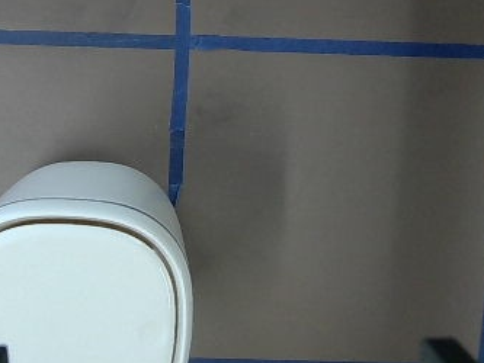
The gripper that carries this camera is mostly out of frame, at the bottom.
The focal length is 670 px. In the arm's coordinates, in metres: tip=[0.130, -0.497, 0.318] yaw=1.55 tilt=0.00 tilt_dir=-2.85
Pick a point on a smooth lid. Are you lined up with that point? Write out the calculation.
Smooth lid: at (77, 298)
Going straight down, the gripper lands at: (179, 156)
Offset right in the image ≈ -0.056 m
Offset up in the image ≈ -0.052 m
Image right, in the arm's axes = (cos(yaw), sin(yaw)) = (cos(1.55), sin(1.55)) = (0.021, 1.000)
Image up, in the arm's axes = (-sin(yaw), cos(yaw)) = (-1.000, 0.021)
Move = offset right × image right + offset up × image up = -0.056 × (0.021, 1.000) + (-0.052) × (-1.000, 0.021) = (0.051, -0.057) m
Goal = tip + move = (0.130, -0.497) + (0.051, -0.057) = (0.181, -0.554) m
Length of the move = √(0.051² + (-0.057)²) = 0.076 m
Lined up (within 0.02 m)? 0.076 ≥ 0.02, so no
